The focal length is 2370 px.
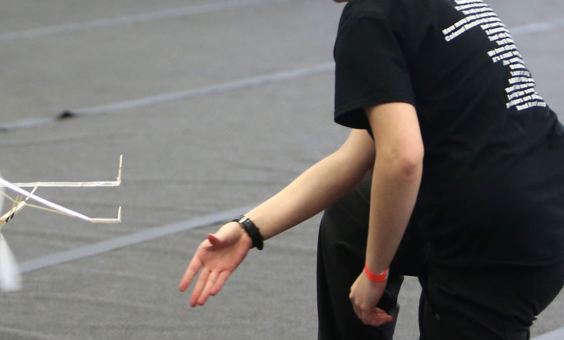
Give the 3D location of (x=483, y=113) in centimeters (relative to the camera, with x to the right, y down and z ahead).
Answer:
(29, -8, 345)

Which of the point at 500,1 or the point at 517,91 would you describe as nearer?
the point at 517,91

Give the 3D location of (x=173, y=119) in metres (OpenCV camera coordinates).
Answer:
(-0.39, -0.18, 8.48)

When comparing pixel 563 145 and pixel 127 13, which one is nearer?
pixel 563 145

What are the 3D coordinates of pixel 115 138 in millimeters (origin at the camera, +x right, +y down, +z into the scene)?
(-564, -108, 8072)

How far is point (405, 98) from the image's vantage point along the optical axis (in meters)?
3.26

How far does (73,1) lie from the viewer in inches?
501

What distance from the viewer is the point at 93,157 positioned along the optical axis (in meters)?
7.66

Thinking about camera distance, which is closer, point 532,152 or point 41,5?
point 532,152

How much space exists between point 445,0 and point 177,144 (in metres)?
4.52

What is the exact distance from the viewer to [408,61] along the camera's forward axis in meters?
3.38

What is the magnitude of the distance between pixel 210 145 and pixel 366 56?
462 centimetres

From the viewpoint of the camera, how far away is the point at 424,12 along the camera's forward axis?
3.38 metres

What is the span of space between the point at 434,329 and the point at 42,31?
7947 millimetres

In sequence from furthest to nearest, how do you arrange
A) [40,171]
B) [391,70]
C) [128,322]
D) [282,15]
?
[282,15], [40,171], [128,322], [391,70]

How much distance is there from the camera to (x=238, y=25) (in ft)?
37.8

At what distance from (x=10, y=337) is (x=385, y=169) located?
2.05 meters

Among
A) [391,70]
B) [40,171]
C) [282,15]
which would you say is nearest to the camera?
[391,70]

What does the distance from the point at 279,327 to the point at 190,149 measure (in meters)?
2.66

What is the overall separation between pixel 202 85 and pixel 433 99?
602cm

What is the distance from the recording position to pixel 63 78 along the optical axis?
9.72 metres

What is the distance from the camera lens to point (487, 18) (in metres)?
3.58

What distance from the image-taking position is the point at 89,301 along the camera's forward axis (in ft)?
18.2
